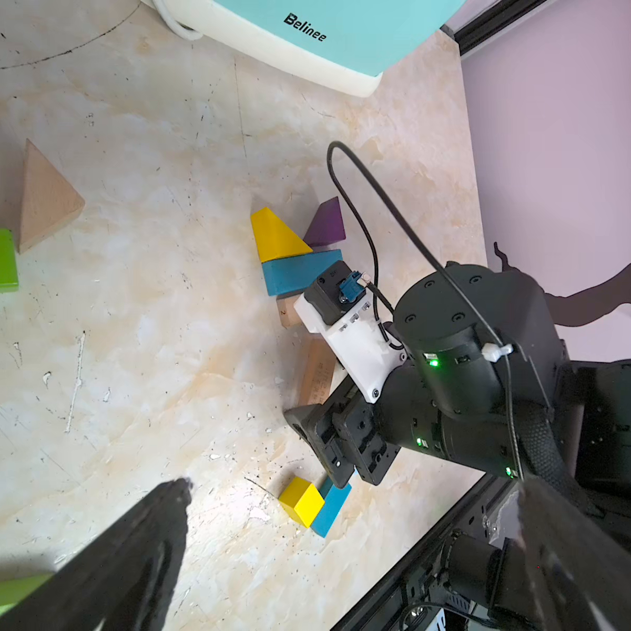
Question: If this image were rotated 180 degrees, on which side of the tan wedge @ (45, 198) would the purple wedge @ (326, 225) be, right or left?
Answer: left

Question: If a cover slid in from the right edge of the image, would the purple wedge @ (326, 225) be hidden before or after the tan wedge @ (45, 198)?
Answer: before

